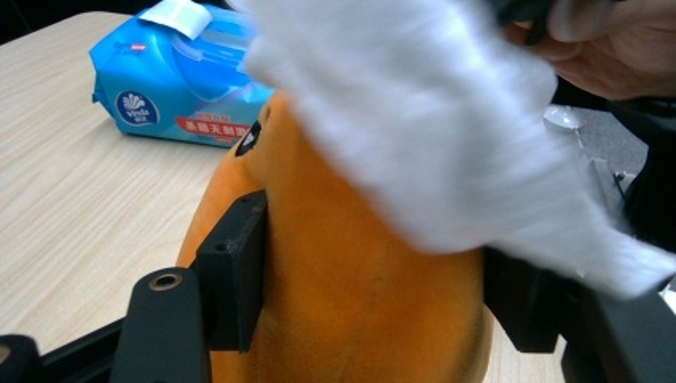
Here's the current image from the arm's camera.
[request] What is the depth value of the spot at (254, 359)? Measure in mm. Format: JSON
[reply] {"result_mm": 88}
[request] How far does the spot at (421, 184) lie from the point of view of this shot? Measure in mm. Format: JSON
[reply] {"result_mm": 70}
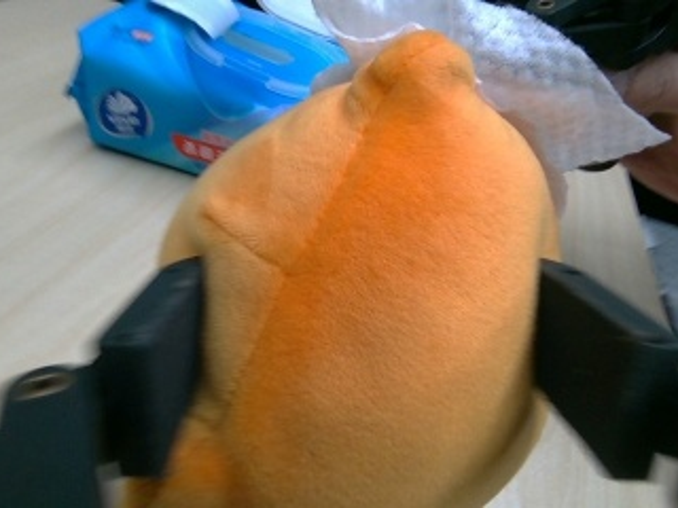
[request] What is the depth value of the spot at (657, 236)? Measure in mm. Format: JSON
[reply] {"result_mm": 1554}
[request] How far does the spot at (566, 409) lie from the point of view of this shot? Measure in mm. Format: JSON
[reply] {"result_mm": 82}
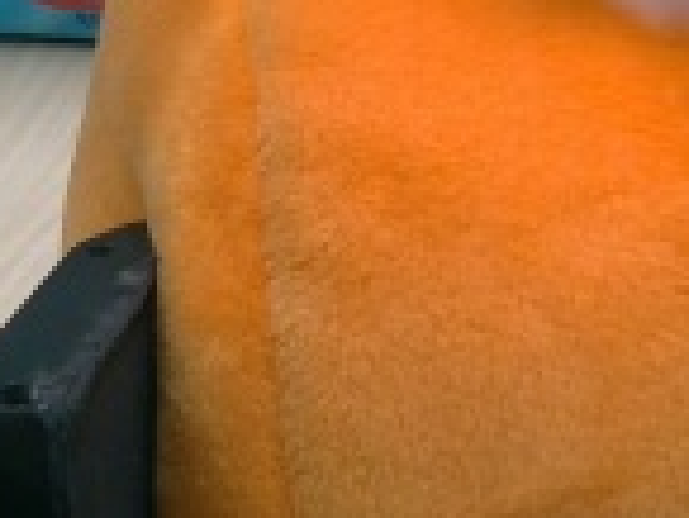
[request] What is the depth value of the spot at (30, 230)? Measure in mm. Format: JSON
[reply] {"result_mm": 239}
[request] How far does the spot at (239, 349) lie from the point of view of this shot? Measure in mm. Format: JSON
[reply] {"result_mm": 79}
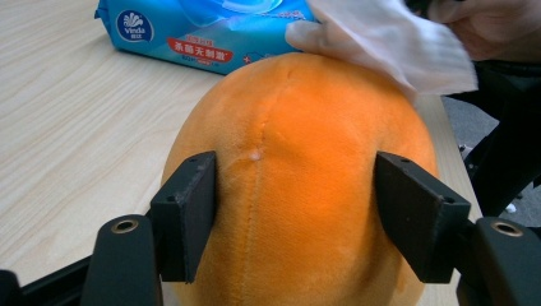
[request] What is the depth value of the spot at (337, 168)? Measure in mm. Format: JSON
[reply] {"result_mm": 80}
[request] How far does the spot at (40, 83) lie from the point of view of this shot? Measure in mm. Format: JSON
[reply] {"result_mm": 225}
